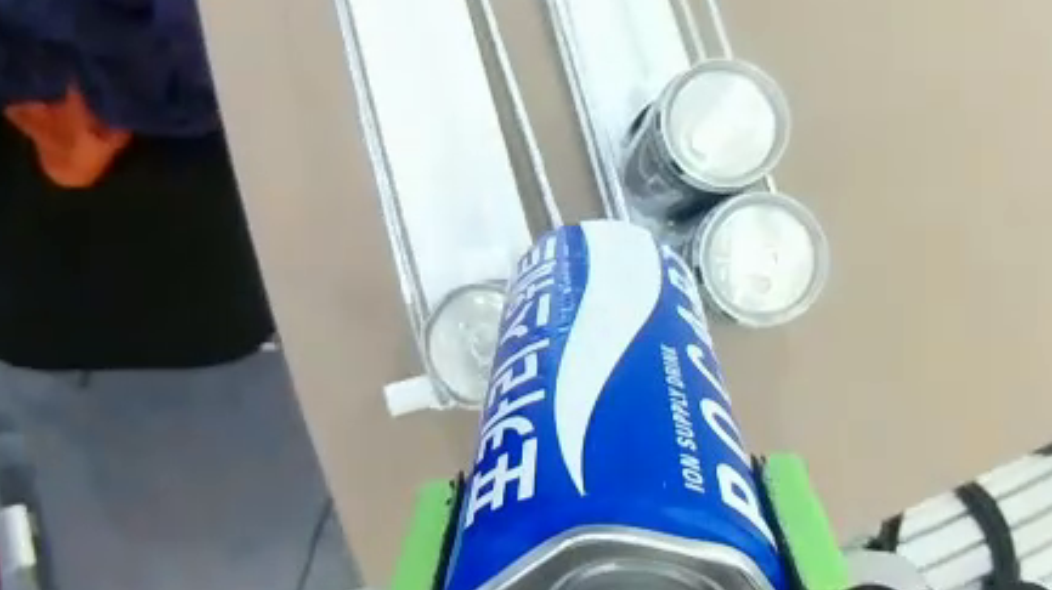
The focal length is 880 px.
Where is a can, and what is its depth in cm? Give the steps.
Location: (713, 134)
Edge pixels: (670, 82), (731, 192)
Apparent size = sqrt((731 - 670)^2 + (192 - 82)^2) = 126 px
True size ≈ 5.2 cm
Depth = focal length * true size / apparent size = 880 * 5.2 / 126 = 36.3 cm
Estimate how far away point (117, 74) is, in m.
0.882
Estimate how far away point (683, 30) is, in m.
0.502
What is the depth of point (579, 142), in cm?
49.2
